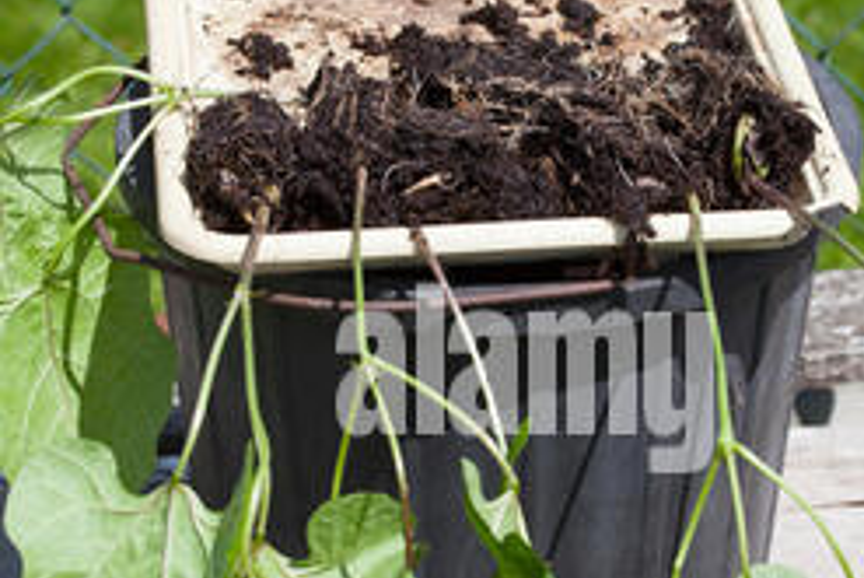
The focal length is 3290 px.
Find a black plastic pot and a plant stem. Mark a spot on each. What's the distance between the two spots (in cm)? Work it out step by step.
Black plastic pot: pixel (561, 471), depth ≈ 129.5 cm
Plant stem: pixel (722, 404), depth ≈ 118.2 cm
Offset in the image plane ≈ 6.2 cm
Depth offset = 129.5 − 118.2 = 11.3 cm
Total distance = √(offset in the image plane² + depth offset²) = √(6.2² + 11.3²) = 12.9 cm
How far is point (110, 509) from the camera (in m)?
1.167
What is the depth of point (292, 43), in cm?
138.8
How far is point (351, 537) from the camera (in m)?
1.166
